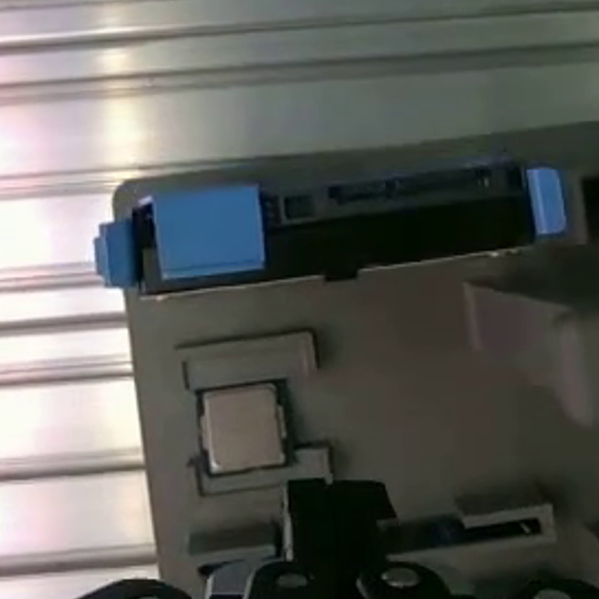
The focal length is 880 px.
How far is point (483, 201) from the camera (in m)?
0.221
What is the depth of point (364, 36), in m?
0.380
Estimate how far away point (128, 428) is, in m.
0.371
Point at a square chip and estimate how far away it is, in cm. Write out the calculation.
Location: (241, 426)
Endpoints: (201, 435), (284, 422)
Size in the image = √((284 − 201)² + (435 − 422)²) = 84 px
Physical size ≈ 3.4 cm
Distance = focal length × physical size / size in the image = 880 × 3.4 / 84 = 35.6 cm
